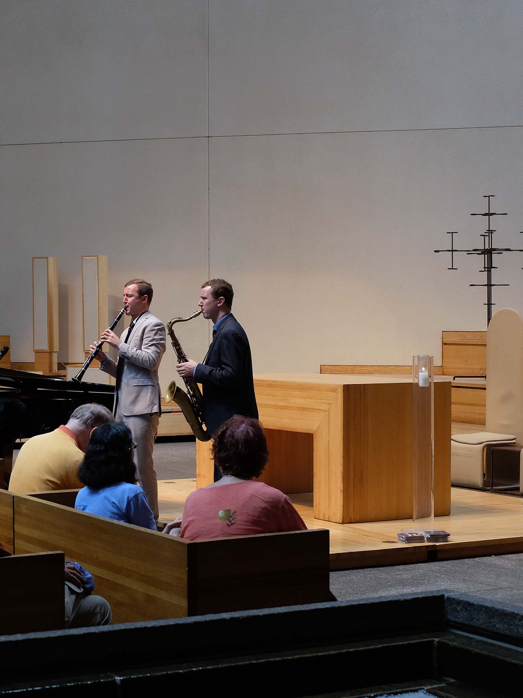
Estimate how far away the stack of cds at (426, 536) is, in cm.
487.5
